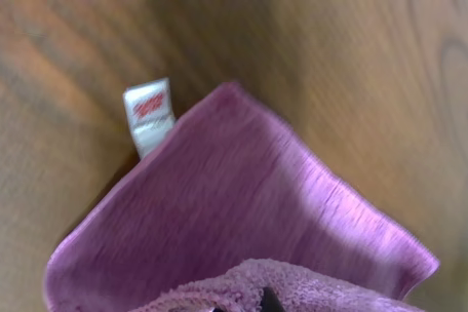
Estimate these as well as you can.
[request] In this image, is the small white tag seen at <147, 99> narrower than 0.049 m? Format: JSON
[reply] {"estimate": true}
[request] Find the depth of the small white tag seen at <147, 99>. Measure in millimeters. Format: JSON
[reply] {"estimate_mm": 162}
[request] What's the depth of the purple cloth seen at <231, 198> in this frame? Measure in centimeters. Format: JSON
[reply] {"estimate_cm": 19.6}
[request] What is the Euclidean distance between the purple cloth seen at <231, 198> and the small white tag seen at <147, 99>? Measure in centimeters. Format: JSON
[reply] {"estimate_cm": 7.2}
